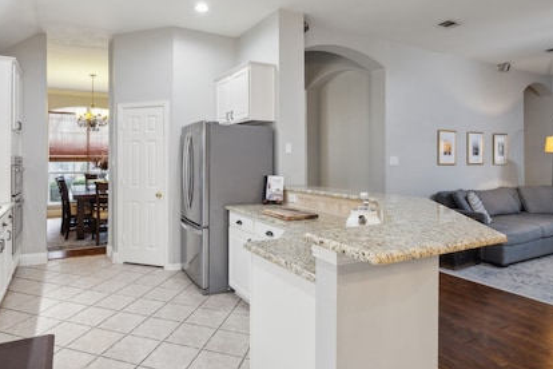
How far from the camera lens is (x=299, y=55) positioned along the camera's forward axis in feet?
12.9

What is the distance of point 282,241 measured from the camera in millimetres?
1985

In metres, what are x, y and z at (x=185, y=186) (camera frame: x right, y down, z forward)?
(-1.06, 0.02, 3.97)

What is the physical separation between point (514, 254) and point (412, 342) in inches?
162

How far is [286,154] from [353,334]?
9.12 feet

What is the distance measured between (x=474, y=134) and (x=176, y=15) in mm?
4984

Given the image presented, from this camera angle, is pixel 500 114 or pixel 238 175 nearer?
pixel 238 175

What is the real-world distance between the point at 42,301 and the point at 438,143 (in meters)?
5.50

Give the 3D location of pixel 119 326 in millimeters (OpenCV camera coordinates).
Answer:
(-1266, 1130, 2791)

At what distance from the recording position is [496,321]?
3268 mm

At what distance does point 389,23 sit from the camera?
438cm

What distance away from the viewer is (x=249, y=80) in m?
3.70

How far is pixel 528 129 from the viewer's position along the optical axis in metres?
7.84

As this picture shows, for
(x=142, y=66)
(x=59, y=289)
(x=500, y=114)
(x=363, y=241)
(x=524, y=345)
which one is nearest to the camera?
(x=363, y=241)

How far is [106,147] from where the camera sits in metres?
8.21

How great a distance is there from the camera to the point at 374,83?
17.3 feet

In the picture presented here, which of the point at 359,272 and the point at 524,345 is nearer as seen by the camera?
the point at 359,272

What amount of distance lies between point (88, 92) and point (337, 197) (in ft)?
24.5

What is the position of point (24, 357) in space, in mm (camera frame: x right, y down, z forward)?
(-1705, 1165, 2285)

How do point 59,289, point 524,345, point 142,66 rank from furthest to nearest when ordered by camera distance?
point 142,66
point 59,289
point 524,345

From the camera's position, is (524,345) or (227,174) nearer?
(524,345)

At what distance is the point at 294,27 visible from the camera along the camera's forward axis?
3.87m

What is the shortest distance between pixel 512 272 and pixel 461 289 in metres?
1.06
